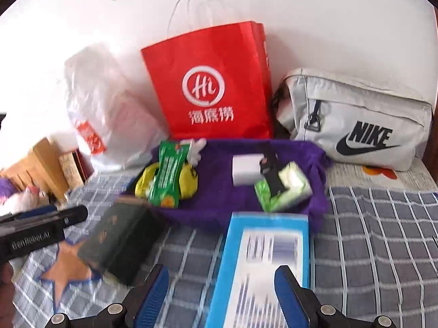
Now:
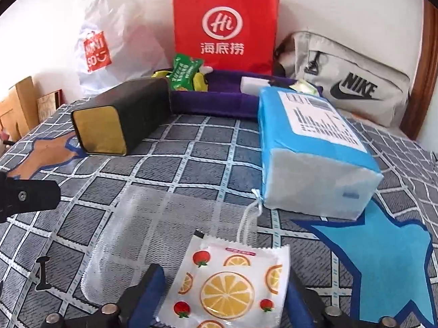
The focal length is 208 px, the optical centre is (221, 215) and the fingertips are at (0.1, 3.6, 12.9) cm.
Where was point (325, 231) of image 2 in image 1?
out of view
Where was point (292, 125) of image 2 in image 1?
[225, 323]
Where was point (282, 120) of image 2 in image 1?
[221, 311]
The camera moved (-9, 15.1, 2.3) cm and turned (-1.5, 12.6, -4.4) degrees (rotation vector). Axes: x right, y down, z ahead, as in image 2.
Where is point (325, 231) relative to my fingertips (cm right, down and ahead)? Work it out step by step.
Match in image 1: out of view, so can't triangulate
Estimated depth ≈ 14.2 cm
Right of the camera ≈ 7.8 cm
Down from the camera ≈ 1.2 cm
From the fingertips = (right, down, depth) − fingertips = (7.8, 1.2, 14.2) − (0.1, 3.6, 12.9) = (7.7, -2.4, 1.3) cm
Would the fingertips close on that exact spot? no
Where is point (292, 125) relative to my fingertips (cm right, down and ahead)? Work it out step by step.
Match in image 1: (225, 323)
Lens distortion: too large to triangulate
Estimated depth ≈ 13.6 cm
Right of the camera ≈ 5.2 cm
Down from the camera ≈ -6.6 cm
From the fingertips = (right, down, depth) − fingertips = (5.2, -6.6, 13.6) − (0.1, 3.6, 12.9) = (5.1, -10.2, 0.7) cm
Would the fingertips close on that exact spot? no
